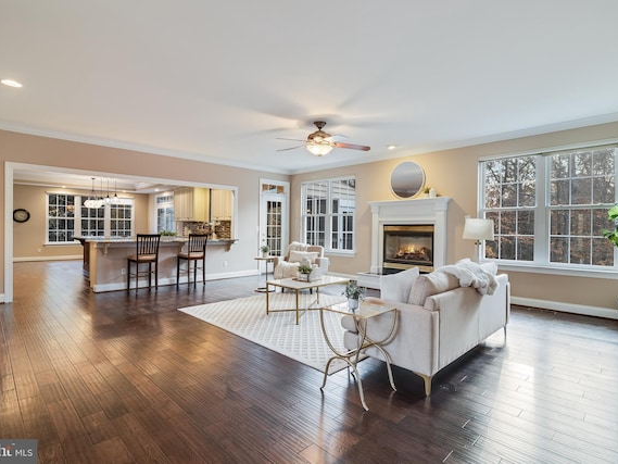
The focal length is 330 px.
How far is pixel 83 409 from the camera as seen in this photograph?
2226 millimetres

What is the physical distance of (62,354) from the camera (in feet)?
10.4

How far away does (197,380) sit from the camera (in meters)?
2.66

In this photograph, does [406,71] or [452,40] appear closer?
[452,40]

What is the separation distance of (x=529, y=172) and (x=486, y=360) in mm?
3600

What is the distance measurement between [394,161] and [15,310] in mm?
6875

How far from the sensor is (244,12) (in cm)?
239

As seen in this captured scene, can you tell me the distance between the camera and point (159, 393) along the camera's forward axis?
2.44 metres

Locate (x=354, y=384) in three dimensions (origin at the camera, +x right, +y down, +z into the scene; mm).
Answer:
(370, 1230, 2659)

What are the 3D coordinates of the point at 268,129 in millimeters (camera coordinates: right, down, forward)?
(-642, -1638, 5275)

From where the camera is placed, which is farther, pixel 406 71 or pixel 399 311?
pixel 406 71

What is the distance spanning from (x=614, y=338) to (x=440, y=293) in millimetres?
2769

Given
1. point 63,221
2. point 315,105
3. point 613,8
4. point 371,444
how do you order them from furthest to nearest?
point 63,221, point 315,105, point 613,8, point 371,444

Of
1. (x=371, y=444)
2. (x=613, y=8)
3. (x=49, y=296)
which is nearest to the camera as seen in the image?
(x=371, y=444)

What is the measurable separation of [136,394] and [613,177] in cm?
629

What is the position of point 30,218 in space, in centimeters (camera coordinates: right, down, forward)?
(-910, -43, 1079)

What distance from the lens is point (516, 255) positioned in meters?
5.41

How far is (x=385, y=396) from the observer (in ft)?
8.05

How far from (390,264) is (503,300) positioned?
322 cm

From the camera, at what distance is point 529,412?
7.38 feet

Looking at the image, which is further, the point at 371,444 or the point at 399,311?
the point at 399,311

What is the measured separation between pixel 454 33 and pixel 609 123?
11.8ft

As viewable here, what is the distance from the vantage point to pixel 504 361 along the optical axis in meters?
3.12
